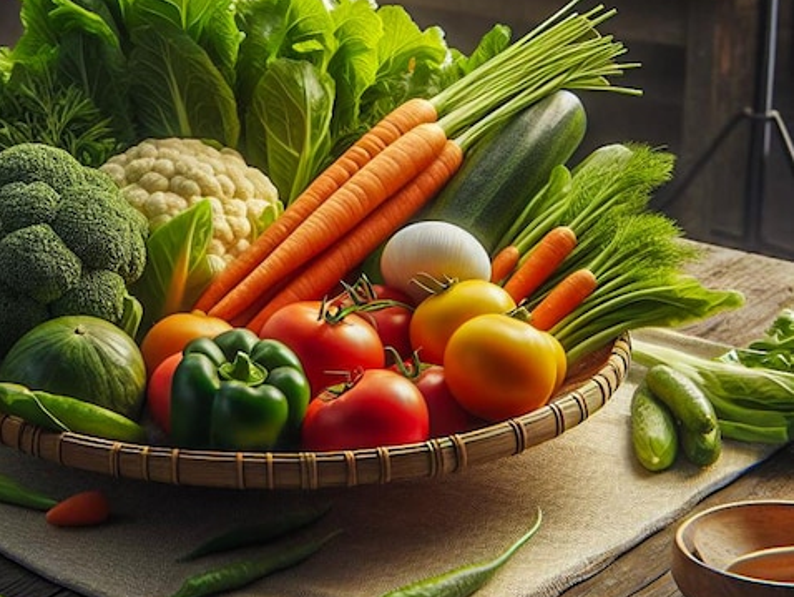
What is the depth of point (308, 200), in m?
1.425
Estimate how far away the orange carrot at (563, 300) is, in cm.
123.6
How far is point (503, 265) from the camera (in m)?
1.319
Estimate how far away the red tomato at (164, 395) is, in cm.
109.1
